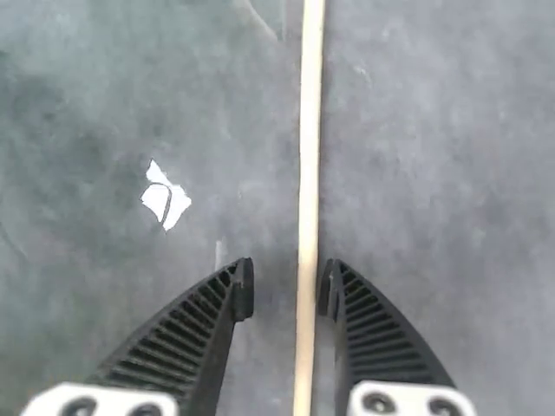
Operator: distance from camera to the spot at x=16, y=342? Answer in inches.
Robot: 6.0 inches.
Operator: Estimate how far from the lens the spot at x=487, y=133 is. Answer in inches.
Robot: Estimated at 5.4 inches.
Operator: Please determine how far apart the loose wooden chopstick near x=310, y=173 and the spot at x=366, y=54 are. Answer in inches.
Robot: It's about 1.8 inches.
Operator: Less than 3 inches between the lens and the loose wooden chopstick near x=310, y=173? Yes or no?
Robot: no
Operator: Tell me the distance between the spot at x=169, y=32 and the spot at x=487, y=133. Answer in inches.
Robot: It comes to 4.7 inches.
